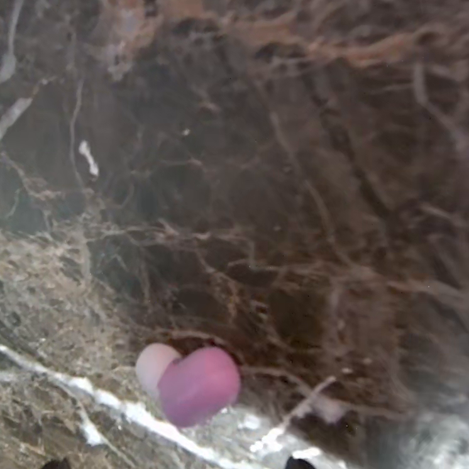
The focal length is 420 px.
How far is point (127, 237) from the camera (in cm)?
11.4
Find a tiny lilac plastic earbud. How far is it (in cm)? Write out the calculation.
Position in the image: (196, 383)
Endpoints: (153, 397), (225, 352)
Apparent span = √((225 − 153)² + (397 − 352)²) = 85 px
Actual span ≈ 2.1 cm
Distance from the camera = focal length × actual span / apparent span = 420 × 2.1 / 85 = 10.4 cm
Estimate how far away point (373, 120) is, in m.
0.09
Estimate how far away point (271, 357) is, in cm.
10.6
